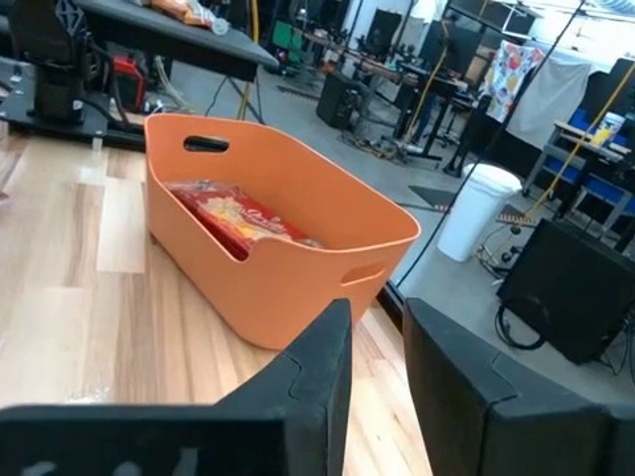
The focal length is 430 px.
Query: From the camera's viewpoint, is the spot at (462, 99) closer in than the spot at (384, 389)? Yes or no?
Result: no
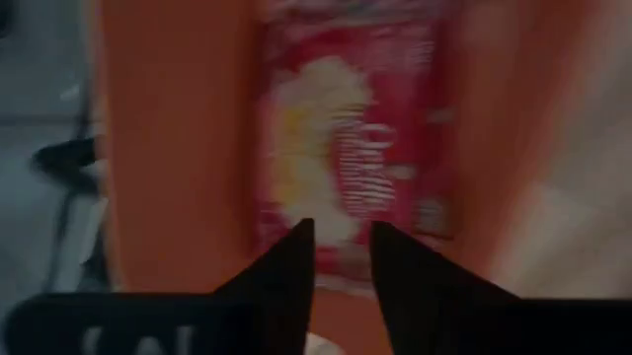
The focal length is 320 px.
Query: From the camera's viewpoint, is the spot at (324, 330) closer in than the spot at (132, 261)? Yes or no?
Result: no
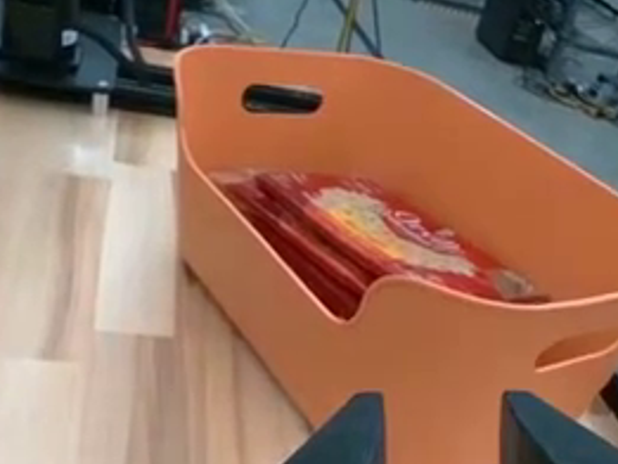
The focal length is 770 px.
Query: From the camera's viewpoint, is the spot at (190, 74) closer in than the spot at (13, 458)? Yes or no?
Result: no
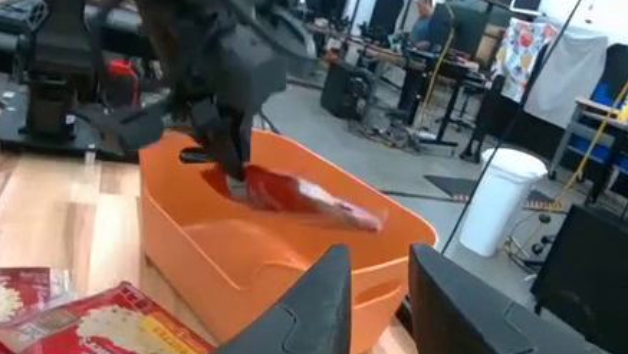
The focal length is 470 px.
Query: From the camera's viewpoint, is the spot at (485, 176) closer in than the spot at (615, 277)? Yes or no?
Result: no
